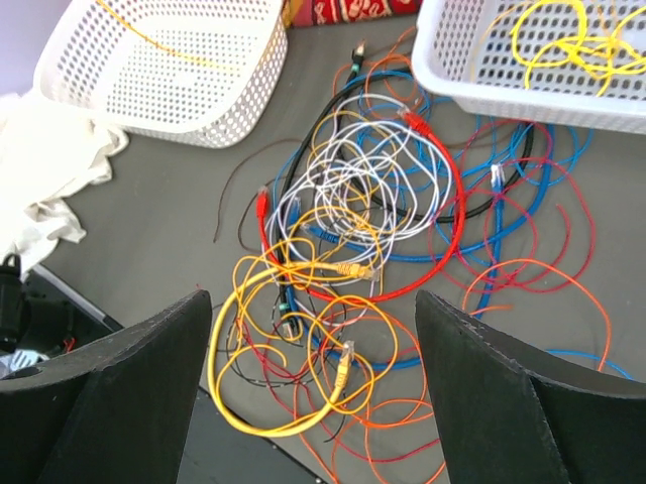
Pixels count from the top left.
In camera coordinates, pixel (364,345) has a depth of 39 cm.
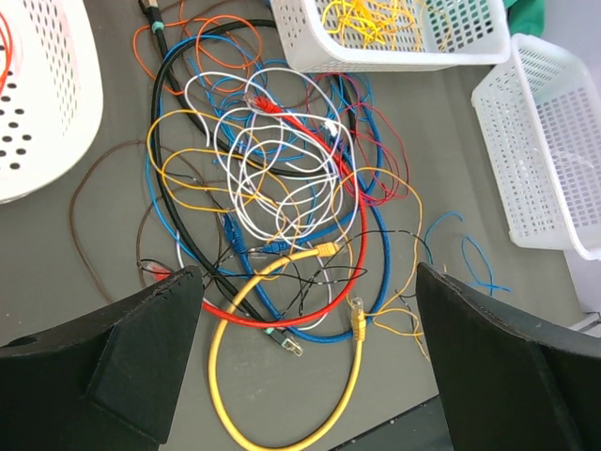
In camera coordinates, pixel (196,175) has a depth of 34 cm.
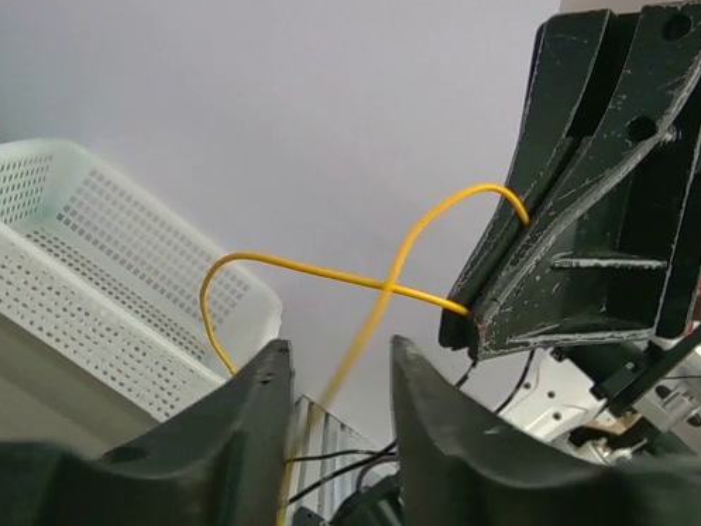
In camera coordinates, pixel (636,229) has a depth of 18 cm.
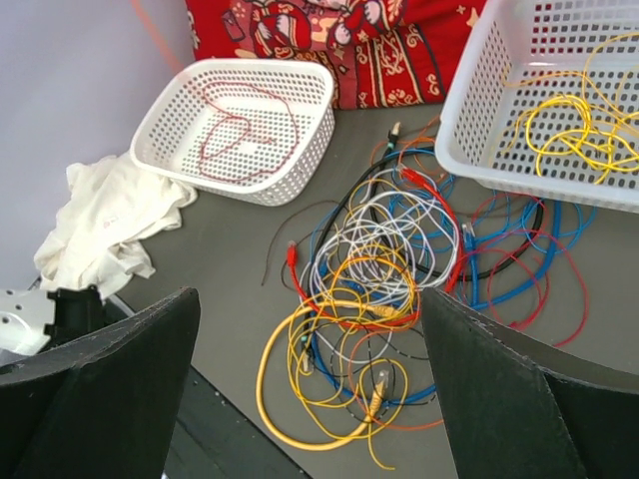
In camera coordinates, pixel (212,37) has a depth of 70 cm.
